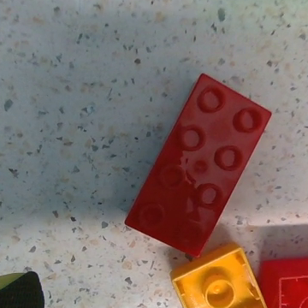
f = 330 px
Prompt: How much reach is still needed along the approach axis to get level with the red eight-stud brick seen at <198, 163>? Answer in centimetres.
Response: 4.5cm along the approach axis.

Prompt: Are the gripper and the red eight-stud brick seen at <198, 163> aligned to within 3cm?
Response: Yes.

